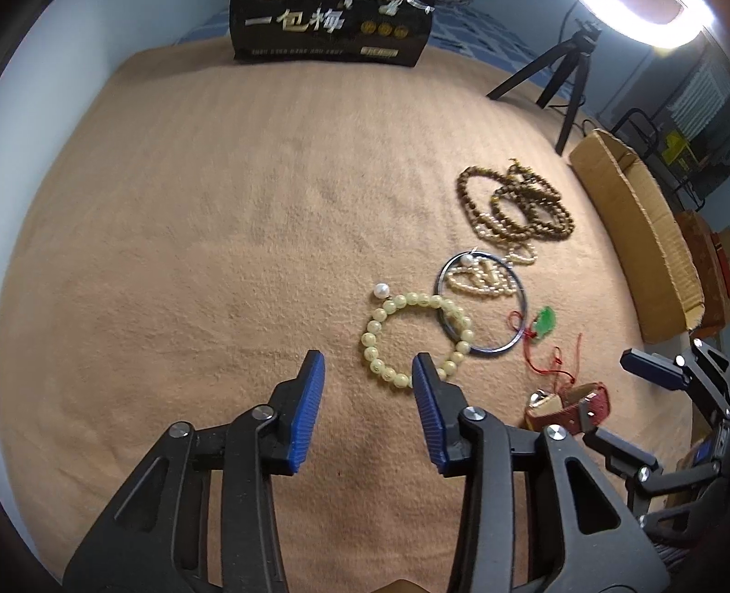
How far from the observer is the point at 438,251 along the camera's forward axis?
0.179m

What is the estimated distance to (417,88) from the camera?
25.1 cm

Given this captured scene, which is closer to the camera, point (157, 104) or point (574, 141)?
point (157, 104)

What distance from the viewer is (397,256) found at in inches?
6.80

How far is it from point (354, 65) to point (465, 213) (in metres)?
0.235

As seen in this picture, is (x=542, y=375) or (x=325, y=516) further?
(x=542, y=375)

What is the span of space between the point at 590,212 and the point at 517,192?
127 millimetres

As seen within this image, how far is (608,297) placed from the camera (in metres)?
0.198

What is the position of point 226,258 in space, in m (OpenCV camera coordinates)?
(-0.083, -0.022, 0.154)

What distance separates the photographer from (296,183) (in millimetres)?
179

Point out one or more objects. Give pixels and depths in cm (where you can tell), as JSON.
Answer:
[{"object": "tan blanket", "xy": [180, 227], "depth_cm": 15.4}, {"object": "black tripod", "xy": [567, 66]}, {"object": "black printed box", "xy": [328, 30]}, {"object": "open cardboard box", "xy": [641, 227]}, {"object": "pearl strand", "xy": [475, 280]}, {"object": "red-strapped watch", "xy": [590, 402], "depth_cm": 10.9}]

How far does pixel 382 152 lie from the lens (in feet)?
0.662

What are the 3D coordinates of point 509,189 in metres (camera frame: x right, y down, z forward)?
(0.122, -0.090, 0.205)

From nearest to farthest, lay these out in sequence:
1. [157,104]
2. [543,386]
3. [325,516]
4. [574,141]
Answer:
[325,516]
[543,386]
[157,104]
[574,141]

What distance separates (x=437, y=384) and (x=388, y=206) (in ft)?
0.421

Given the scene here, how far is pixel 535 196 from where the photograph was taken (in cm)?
21.3

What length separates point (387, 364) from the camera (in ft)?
0.492

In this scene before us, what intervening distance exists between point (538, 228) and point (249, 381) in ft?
0.771
